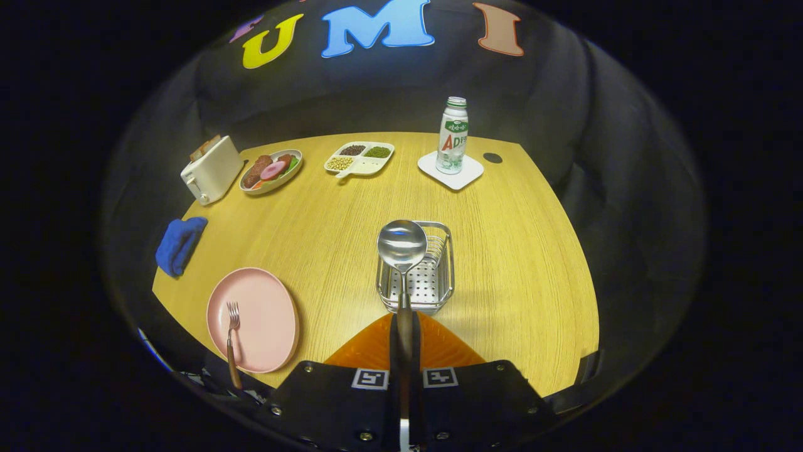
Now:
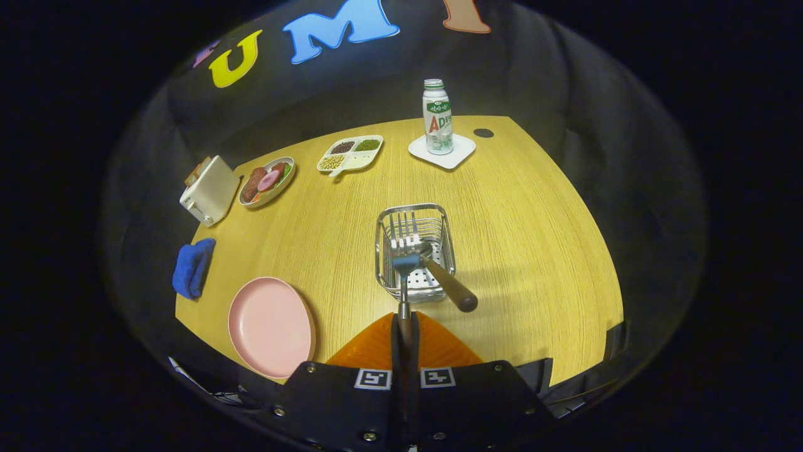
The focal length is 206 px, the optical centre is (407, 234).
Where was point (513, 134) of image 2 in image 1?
[521, 163]
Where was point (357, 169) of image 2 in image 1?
[364, 174]
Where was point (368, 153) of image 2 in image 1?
[377, 160]
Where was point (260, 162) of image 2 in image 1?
[268, 150]
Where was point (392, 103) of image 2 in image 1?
[410, 114]
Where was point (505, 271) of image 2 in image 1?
[494, 295]
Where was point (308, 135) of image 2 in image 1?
[320, 132]
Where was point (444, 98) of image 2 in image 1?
[464, 118]
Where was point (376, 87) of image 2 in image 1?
[398, 95]
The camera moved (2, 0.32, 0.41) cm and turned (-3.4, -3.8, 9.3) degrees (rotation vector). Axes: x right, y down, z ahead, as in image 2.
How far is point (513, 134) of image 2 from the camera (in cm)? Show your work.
Same point in image 1: (521, 163)
Lens distortion: too large to triangulate
Depth ≈ 43.4 cm
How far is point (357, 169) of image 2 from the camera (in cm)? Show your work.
Same point in image 1: (364, 174)
Lens distortion: too large to triangulate
Depth ≈ 40.9 cm
